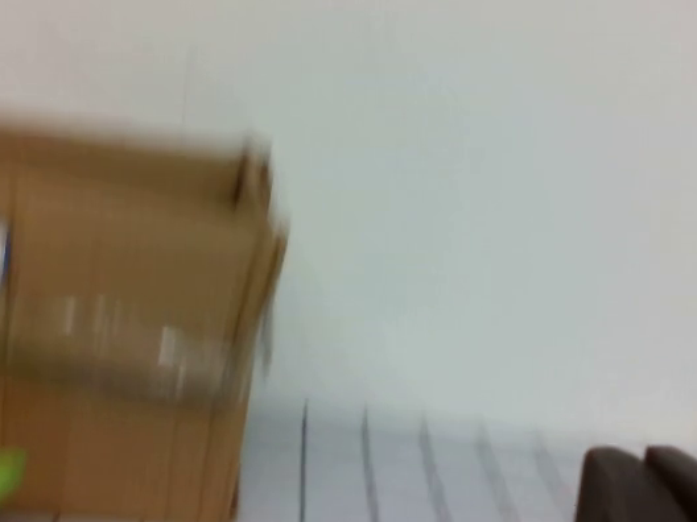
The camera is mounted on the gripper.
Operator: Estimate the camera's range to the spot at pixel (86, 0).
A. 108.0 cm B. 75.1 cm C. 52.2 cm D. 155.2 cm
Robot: C
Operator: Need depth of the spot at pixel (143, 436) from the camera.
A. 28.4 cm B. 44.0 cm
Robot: B
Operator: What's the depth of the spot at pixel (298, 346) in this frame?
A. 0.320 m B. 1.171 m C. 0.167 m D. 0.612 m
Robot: D
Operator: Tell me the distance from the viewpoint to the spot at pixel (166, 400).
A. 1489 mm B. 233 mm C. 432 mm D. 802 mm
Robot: C
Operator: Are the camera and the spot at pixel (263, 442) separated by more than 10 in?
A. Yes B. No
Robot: A
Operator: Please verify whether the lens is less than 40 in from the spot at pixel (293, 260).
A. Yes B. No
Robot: A
